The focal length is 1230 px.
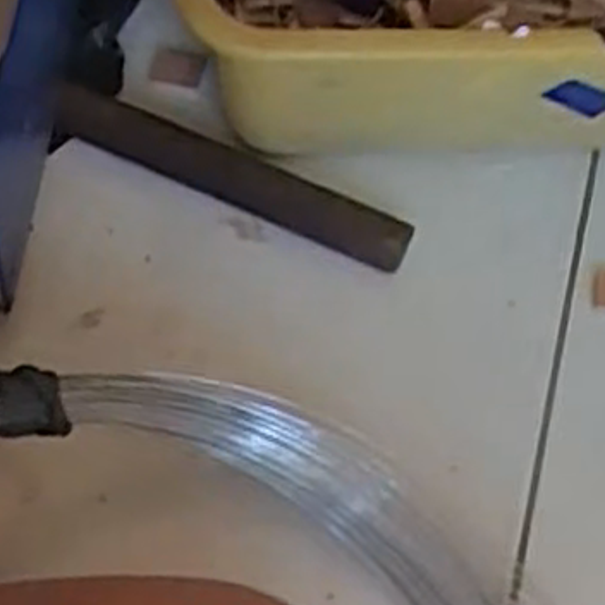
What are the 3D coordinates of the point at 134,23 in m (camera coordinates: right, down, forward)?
(-0.085, -0.140, 0.617)

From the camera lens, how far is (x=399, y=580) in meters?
0.493

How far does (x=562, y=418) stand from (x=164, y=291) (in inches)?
7.43

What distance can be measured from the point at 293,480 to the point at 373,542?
0.041m

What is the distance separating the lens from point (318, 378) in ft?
1.823

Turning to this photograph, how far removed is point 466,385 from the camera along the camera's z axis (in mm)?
559

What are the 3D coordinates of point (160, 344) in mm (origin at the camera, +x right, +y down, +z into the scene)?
(-64, 19, 551)

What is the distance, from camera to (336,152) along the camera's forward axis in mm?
590

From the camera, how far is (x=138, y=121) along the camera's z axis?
583 mm

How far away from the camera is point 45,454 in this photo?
49.6cm

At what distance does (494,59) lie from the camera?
498 millimetres

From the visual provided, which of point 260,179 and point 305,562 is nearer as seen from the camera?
point 305,562

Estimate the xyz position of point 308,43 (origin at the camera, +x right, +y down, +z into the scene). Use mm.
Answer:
(2, -99, 477)

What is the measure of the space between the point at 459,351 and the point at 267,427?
0.122 meters

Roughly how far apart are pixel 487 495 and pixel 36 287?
0.220 metres

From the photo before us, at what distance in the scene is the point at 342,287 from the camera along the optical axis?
0.572 meters

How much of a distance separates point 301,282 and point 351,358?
4.3 centimetres

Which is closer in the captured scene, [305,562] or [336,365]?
[305,562]

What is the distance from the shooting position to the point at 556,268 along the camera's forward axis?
58.4 centimetres

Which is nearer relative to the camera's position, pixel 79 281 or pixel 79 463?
pixel 79 463

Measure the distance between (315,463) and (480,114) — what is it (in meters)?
0.182
